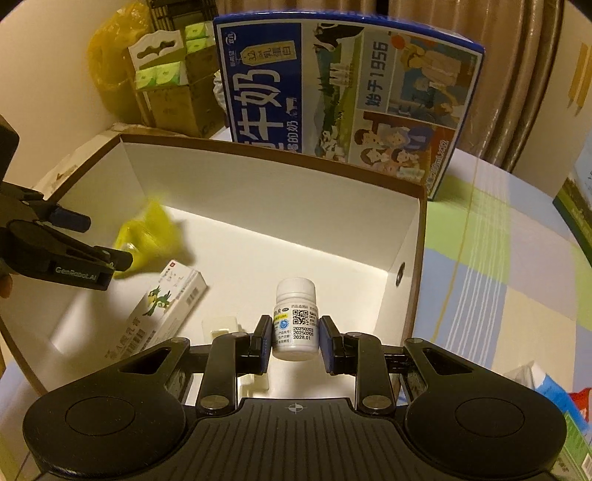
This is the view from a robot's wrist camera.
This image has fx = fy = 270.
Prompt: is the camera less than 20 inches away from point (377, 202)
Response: yes

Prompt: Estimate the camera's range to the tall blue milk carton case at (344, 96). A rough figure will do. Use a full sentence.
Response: The depth of the tall blue milk carton case at (344, 96) is 10 inches.

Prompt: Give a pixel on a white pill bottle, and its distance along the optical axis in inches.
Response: (296, 315), 5 inches

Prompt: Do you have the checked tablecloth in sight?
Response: yes

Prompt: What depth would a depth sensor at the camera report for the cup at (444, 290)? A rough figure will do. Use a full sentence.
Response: I can't tell, because I don't see any cup.

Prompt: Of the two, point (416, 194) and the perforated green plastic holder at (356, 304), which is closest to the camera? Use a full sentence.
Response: I can't tell, because I don't see any perforated green plastic holder.

